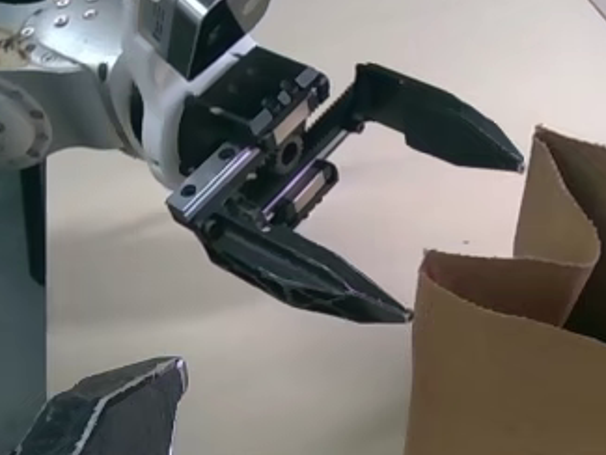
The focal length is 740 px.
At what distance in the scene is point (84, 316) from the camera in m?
0.370

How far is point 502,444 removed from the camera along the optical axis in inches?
9.13

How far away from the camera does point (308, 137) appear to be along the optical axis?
0.930ft

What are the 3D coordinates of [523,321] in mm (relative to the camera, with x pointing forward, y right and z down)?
(188, 58, 25)

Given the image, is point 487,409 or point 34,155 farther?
point 34,155

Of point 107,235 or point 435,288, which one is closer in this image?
point 435,288

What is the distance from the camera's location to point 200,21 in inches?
8.80

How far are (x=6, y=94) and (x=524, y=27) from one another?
349 mm

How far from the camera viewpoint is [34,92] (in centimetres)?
29.5

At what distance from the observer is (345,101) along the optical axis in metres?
0.287

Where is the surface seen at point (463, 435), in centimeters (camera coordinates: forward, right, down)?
(24.1, 5.5, 7.1)

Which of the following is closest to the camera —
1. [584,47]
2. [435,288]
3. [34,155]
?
[435,288]

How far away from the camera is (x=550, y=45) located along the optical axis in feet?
1.612

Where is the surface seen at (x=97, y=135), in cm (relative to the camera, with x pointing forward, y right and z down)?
(30.6, -8.1, -3.6)

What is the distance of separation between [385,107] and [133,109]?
9.5 cm

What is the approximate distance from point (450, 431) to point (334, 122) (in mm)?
123

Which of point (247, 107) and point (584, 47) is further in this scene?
point (584, 47)

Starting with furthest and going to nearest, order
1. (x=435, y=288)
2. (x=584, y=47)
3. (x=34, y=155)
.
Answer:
1. (x=584, y=47)
2. (x=34, y=155)
3. (x=435, y=288)

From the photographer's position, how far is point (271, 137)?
25.4 cm

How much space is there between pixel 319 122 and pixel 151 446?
0.692 ft

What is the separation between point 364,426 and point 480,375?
0.349 feet

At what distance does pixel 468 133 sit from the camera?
0.906 ft

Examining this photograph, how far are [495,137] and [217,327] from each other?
0.525ft
